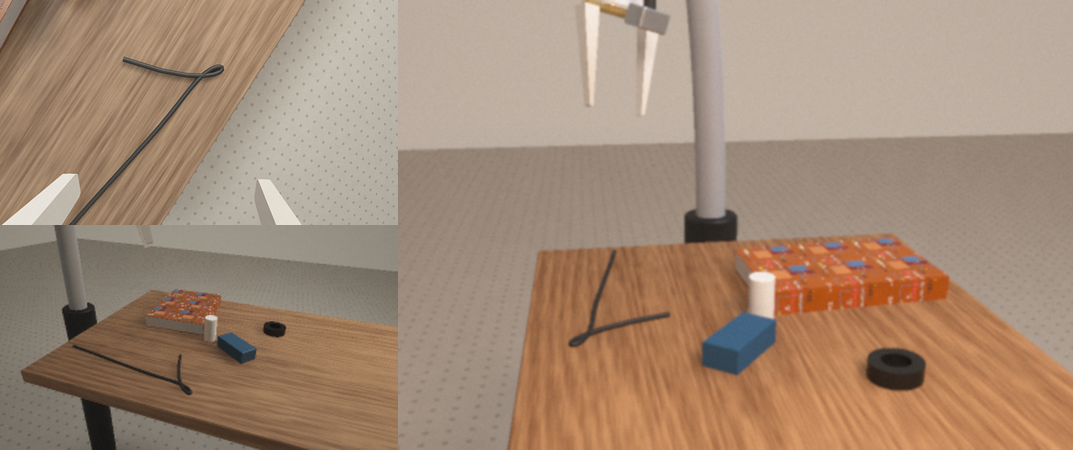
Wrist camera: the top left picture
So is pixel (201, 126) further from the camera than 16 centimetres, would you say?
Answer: yes
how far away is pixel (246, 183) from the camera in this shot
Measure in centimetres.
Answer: 111.6 centimetres
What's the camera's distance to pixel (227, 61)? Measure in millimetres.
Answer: 351 millimetres
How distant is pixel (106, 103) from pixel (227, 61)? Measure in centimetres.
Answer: 17.5 centimetres
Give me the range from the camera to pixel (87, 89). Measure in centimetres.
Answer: 31.0 centimetres
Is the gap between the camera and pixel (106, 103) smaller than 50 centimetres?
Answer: yes
